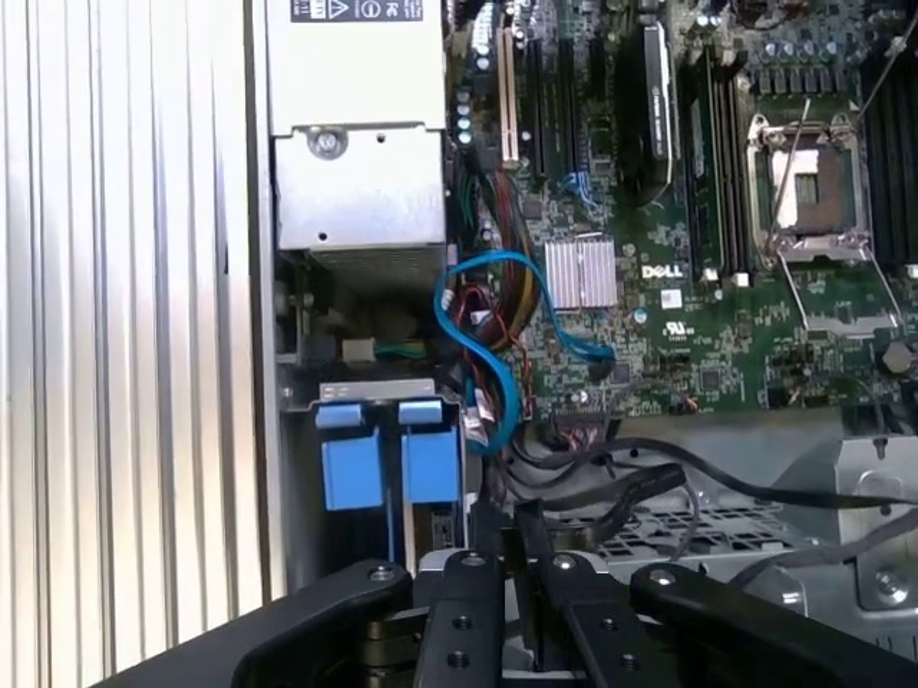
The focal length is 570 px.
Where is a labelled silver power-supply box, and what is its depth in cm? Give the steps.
Pixel: (359, 101)
Edge pixels: (274, 147), (442, 142)
Span in the image = √((442 − 274)² + (147 − 142)²) = 168 px
Actual span ≈ 6.2 cm
Distance = focal length × actual span / span in the image = 570 × 6.2 / 168 = 21.0 cm
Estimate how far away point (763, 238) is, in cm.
36.5
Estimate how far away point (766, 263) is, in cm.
36.5
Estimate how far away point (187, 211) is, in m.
0.366
